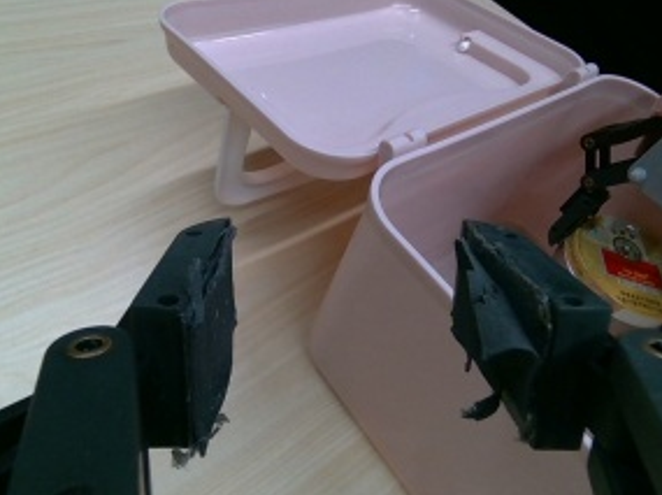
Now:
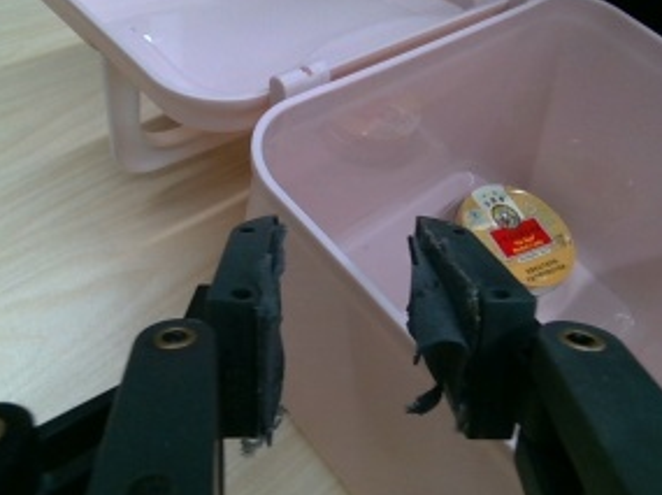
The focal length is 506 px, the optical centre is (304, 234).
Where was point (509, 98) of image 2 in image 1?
[557, 162]
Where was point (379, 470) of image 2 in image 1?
[449, 471]
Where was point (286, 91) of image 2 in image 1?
[394, 152]
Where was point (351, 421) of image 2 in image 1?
[429, 426]
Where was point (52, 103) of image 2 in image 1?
[153, 139]
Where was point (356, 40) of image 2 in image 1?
[435, 108]
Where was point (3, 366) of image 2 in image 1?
hidden
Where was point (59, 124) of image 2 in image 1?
[159, 157]
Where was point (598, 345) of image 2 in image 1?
on the gripper
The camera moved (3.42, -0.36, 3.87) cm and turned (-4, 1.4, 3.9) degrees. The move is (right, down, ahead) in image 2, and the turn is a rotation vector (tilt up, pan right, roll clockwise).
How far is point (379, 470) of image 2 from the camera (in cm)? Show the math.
Match in image 1: (449, 471)
Lens distortion: small
Without the rotation = (449, 471) rotated by (4, -1.4, -3.9) degrees = (446, 418)
Disparity in x = 446 − 379 = 67 px
Pixels from centre = 446 − 304 = 142 px
Depth = (focal length × move right − pixels from centre × move ahead) ÷ disparity = (506 × 3.42 − 142 × 3.87) ÷ 67 = (1730.52 − 549.54) ÷ 67 = 1180.98 ÷ 67 = 17.6 cm
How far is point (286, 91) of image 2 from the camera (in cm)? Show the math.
Match in image 1: (394, 152)
Lens distortion: small
Without the rotation = (394, 152) rotated by (4, -1.4, -3.9) degrees = (375, 110)
Disparity in x = 375 − 286 = 89 px
Pixels from centre = 375 − 304 = 71 px
Depth = (focal length × move right − pixels from centre × move ahead) ÷ disparity = (506 × 3.42 − 71 × 3.87) ÷ 89 = (1730.52 − 274.77) ÷ 89 = 1455.75 ÷ 89 = 16.4 cm
